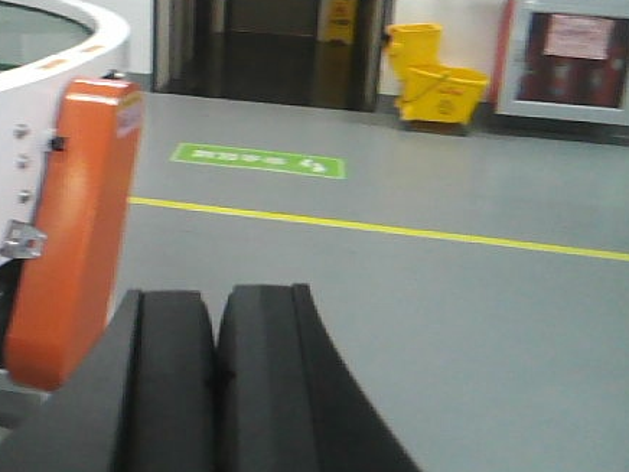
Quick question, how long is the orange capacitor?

about 16 inches

